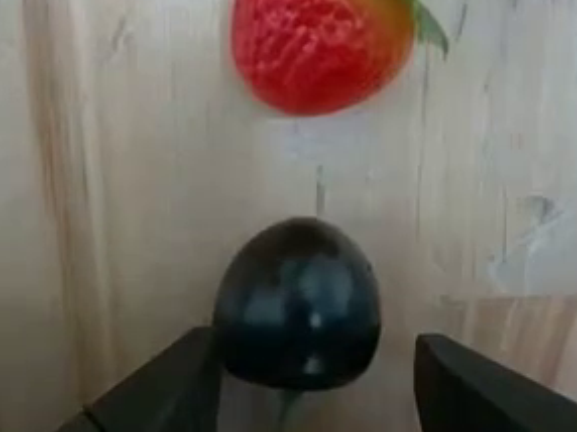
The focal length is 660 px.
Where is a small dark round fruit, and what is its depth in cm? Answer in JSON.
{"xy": [299, 311], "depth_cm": 9.2}
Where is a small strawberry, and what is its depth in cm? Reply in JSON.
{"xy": [329, 15], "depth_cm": 9.1}
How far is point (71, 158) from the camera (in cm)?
9.7
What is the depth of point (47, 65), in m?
0.094
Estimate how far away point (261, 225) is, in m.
0.104
